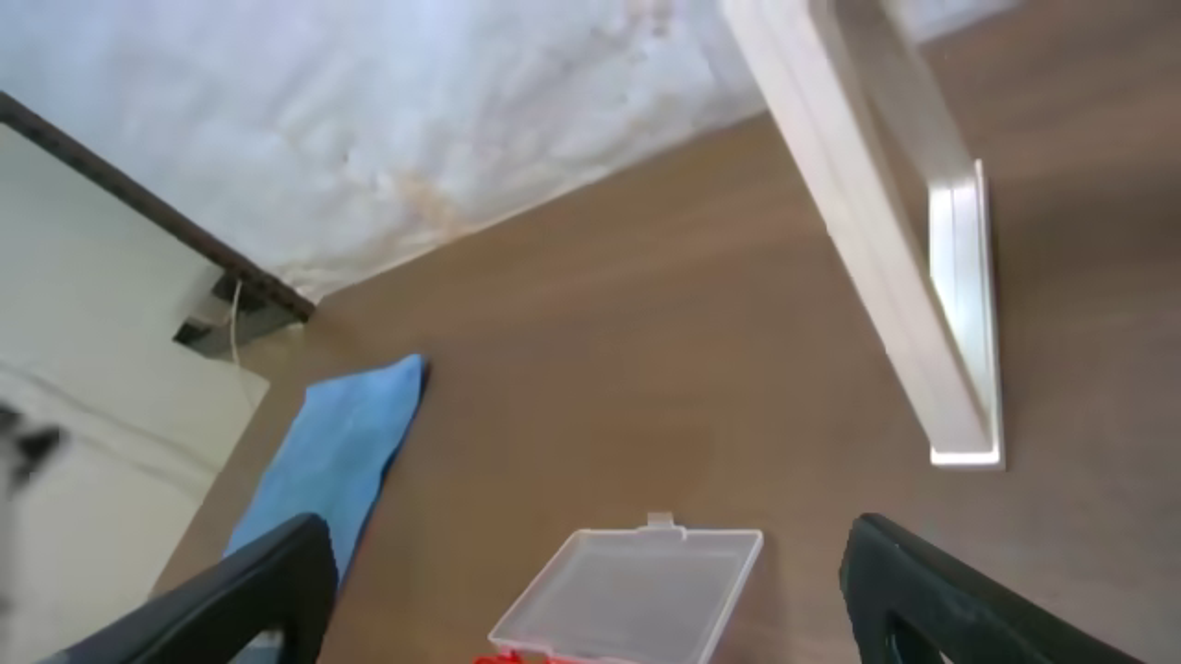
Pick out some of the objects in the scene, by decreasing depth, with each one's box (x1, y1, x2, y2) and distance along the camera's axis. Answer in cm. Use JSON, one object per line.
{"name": "blue cloth", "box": [225, 354, 424, 581], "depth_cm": 66.1}
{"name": "clear plastic box", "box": [489, 515, 762, 664], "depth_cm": 30.3}
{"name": "white wooden frame", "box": [723, 0, 1004, 468], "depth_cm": 16.0}

